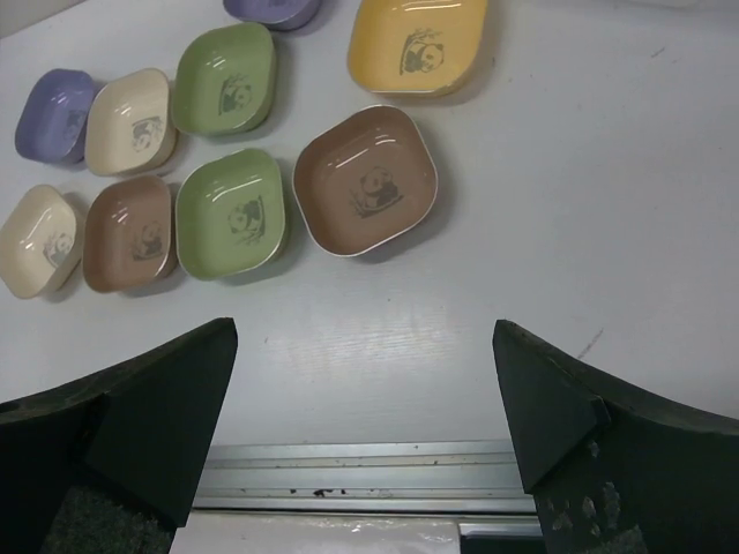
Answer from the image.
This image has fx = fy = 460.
the depth at the metal rail at (358,473), in cm? A rough figure will do. Say it as you would aloud.
=> Forty-three centimetres
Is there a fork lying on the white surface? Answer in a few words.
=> No, there isn't.
Any idea how far the metal rail at (358,473) is from the spot at pixel (612,457), in cm? A rough figure will do. Say it as you would aloud.
=> Forty centimetres
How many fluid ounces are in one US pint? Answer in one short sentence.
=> One US pint is 16 US fluid ounces.
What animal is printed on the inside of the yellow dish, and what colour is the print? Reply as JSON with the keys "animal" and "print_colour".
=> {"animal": "panda", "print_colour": "grey"}
Roughly how far is the orange-yellow plate at (418,46) from the spot at pixel (244,150) in the actual scene, in cm? A rough figure will do. Say it as you would aloud.
=> Twenty-three centimetres
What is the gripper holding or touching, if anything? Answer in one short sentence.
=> The gripper is open and isn't holding anything.
